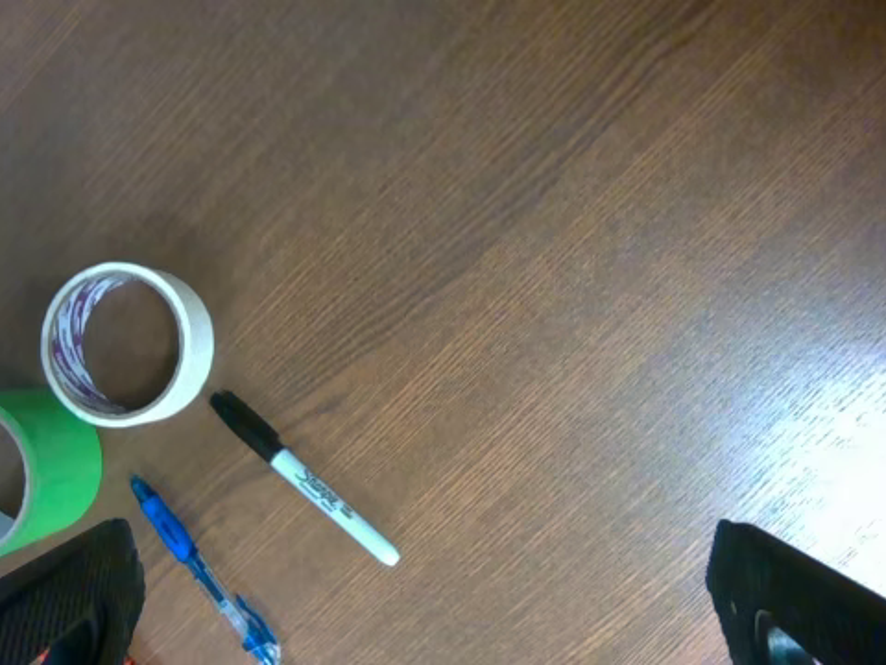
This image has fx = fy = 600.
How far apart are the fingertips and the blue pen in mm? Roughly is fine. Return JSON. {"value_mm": 290}
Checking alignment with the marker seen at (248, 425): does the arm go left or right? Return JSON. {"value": "left"}
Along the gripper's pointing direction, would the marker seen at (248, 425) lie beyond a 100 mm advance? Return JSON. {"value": true}
